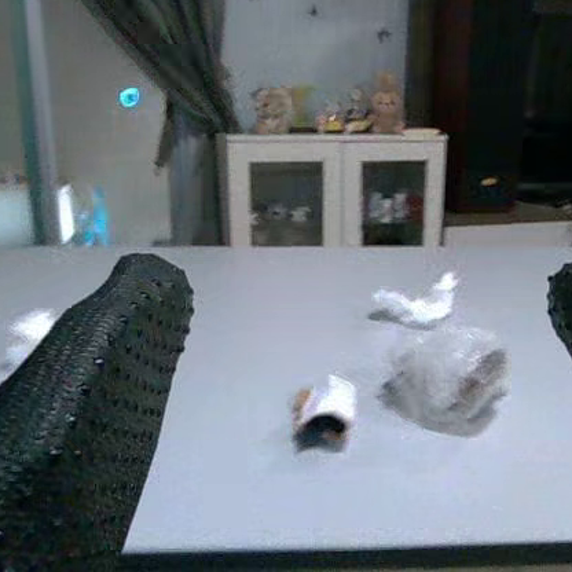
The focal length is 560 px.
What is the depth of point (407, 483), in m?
0.326
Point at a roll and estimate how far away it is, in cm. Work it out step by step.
Pixel: (325, 411)
Opposite edges: (293, 413), (355, 413)
Span in pixels = 355 − 293 = 62 px
Physical span ≈ 4.3 cm
Distance from the camera = focal length × physical span / span in pixels = 560 × 4.3 / 62 = 38.8 cm
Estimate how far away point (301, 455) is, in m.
0.349
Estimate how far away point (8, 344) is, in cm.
50.2
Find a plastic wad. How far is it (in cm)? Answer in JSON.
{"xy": [446, 381], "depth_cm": 39.3}
